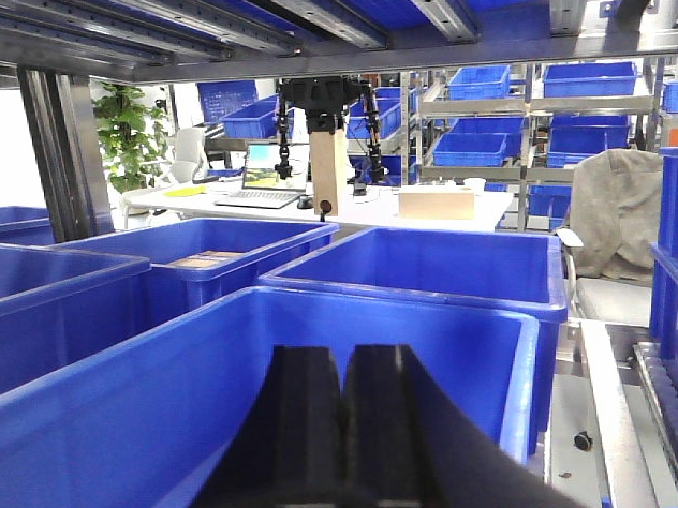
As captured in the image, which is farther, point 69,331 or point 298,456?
point 69,331

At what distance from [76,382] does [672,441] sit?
25.03 inches

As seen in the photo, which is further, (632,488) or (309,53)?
(309,53)

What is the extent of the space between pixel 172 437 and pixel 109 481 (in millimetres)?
62

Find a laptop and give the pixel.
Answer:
(256, 184)

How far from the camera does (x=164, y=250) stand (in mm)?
1023

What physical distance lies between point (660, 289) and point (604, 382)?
0.187 meters

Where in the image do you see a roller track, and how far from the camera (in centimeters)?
(667, 394), 71.4 centimeters

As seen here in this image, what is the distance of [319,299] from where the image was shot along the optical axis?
56.5cm

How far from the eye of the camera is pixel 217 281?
705mm

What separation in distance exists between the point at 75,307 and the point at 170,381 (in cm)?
19.6

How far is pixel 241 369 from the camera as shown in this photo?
1.877 feet

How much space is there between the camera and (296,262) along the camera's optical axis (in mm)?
708

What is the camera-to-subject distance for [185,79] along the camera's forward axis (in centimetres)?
101.7

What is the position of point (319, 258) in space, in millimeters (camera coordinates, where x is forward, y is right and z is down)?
(748, -28, 7)

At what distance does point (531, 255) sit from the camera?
0.870m

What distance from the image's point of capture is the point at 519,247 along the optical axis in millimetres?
876

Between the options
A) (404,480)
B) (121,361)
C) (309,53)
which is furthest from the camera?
(309,53)

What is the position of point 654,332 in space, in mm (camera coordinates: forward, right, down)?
(894, 526, 131)
